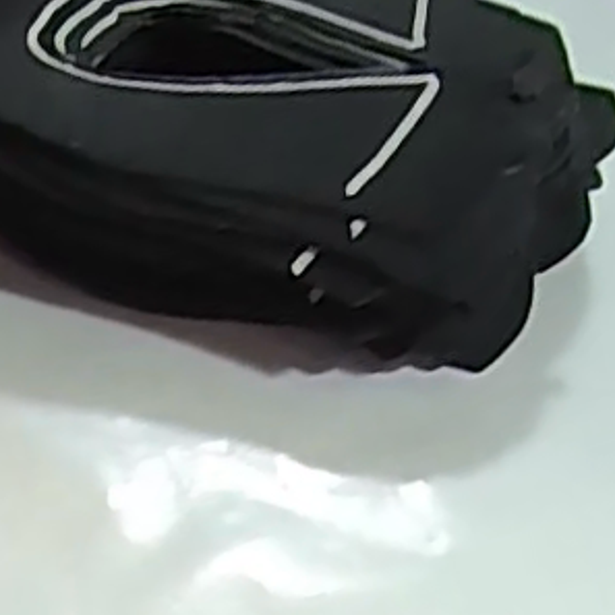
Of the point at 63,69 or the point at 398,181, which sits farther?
the point at 63,69

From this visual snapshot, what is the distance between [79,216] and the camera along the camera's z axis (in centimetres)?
43.1

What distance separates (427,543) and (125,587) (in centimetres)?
9.1

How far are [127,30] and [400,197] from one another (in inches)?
6.28

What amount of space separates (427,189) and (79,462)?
5.74 inches

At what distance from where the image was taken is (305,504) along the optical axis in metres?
0.375

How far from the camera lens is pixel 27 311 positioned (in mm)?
451

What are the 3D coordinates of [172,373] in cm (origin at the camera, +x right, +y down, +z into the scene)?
(-4.8, 2.3, 42.5)

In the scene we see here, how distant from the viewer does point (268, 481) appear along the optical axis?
382mm

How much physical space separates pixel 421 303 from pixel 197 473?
0.091 meters

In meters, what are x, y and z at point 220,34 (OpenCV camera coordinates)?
(-0.035, -0.111, 0.490)

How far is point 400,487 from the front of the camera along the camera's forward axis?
0.387 meters

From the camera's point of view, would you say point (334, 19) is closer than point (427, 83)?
No

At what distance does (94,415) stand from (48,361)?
33 millimetres

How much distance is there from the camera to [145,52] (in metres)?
0.500

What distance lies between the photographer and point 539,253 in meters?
0.465

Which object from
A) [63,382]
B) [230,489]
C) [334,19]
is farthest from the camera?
[334,19]

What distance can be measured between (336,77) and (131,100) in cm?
7.5

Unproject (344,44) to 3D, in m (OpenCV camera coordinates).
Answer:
(0.014, -0.098, 0.454)

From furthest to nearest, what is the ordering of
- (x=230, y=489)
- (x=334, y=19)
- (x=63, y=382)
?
(x=334, y=19) → (x=63, y=382) → (x=230, y=489)

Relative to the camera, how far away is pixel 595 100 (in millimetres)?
573

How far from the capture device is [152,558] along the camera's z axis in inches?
14.06

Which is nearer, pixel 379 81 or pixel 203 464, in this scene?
pixel 203 464
